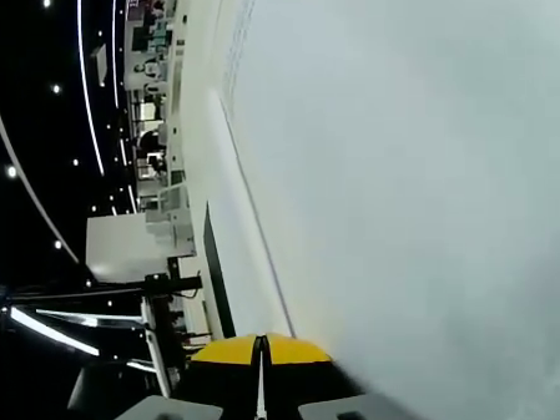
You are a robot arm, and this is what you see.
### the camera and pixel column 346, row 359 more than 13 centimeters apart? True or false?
False

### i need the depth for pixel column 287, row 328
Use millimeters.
Around 116 millimeters

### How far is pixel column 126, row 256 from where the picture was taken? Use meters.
Around 3.839 meters

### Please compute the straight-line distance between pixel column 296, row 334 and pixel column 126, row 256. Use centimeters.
Around 458.9 centimeters

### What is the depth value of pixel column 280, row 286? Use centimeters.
Around 12.1 centimeters

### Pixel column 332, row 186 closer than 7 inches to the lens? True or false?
True

